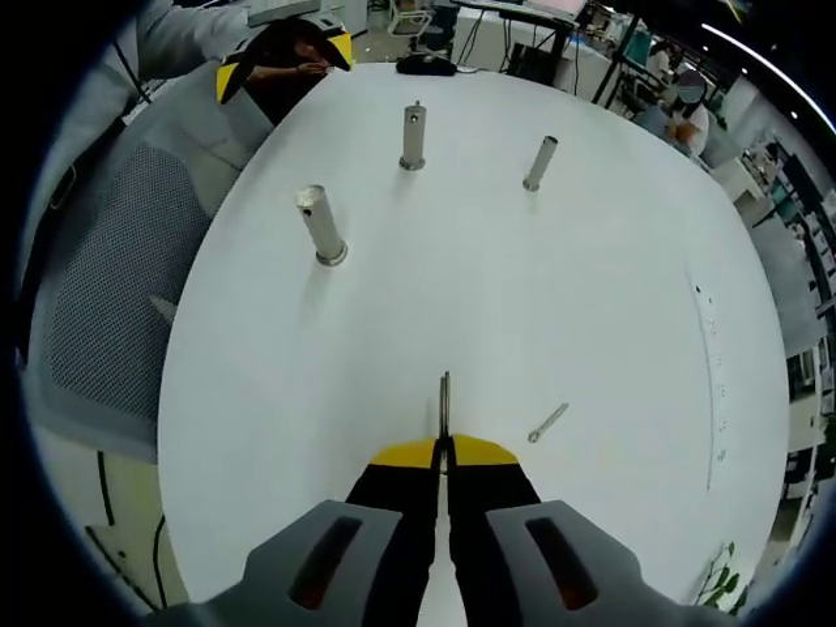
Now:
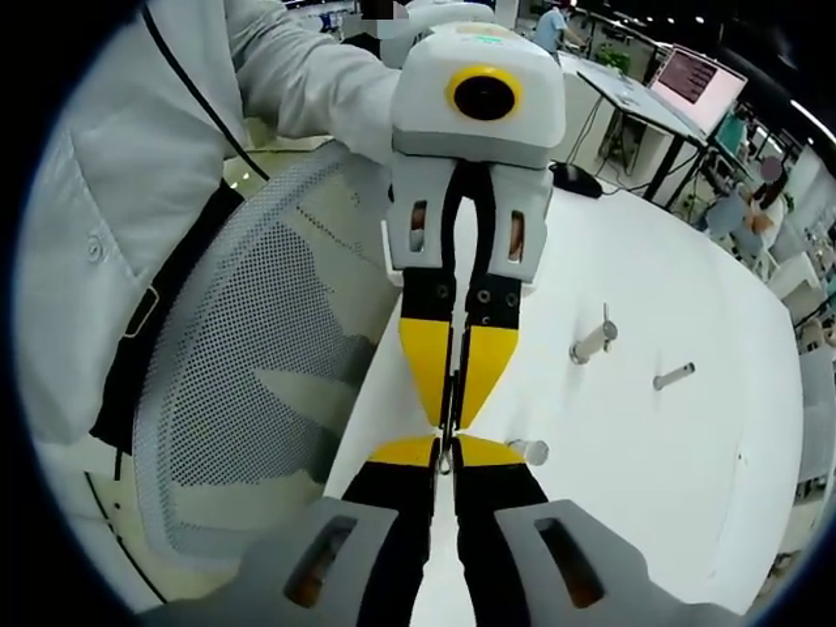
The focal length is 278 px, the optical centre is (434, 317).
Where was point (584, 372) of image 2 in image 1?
[421, 177]
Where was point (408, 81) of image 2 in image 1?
moved
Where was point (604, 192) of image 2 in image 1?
[460, 71]
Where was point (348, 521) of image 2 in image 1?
on the gripper
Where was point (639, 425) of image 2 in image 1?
[514, 221]
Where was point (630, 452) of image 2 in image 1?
[509, 249]
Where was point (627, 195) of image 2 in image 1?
[491, 74]
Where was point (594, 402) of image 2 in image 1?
[438, 199]
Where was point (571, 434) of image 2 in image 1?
[409, 229]
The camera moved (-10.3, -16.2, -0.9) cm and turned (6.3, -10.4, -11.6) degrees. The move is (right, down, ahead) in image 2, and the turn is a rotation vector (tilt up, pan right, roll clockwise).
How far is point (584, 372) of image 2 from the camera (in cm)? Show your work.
Same point in image 1: (421, 177)
Lens distortion: too large to triangulate
Depth by eye ~ 26.0 cm
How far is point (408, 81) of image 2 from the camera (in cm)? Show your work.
Same point in image 1: it moved, so can't triangulate
Depth by eye ~ 7.6 cm
